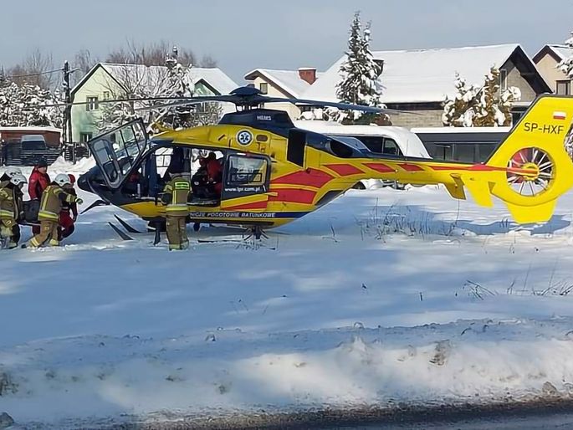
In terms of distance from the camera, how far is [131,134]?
16.5 metres

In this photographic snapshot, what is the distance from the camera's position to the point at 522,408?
655 centimetres

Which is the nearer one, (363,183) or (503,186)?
(503,186)

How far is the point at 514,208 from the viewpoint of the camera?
16789 millimetres

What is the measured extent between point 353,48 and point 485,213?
38.4 m

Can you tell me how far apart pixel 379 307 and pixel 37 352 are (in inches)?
174

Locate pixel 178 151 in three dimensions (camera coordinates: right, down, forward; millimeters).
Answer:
(-1947, -1156, 16463)

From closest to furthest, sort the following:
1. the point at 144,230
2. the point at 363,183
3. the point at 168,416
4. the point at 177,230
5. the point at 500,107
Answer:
the point at 168,416 → the point at 177,230 → the point at 144,230 → the point at 363,183 → the point at 500,107

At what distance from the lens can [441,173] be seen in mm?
16572

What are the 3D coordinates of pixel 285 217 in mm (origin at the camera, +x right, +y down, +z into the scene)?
(-18, 53, 16791)

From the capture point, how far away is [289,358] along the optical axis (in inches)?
276

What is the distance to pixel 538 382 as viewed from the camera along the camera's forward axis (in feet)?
23.0

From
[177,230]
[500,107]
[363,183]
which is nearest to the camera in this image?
[177,230]

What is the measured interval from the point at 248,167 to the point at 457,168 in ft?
12.3

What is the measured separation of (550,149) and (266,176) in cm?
506

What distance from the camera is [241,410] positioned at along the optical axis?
6.24 metres

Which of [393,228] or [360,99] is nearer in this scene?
[393,228]

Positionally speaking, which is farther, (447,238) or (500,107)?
(500,107)

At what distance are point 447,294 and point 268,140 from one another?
20.1 feet

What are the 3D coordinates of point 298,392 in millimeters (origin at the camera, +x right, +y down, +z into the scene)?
(83, 1279, 6609)

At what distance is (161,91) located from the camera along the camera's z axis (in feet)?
224

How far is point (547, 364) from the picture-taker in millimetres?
7258

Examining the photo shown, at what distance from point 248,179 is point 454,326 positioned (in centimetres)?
858
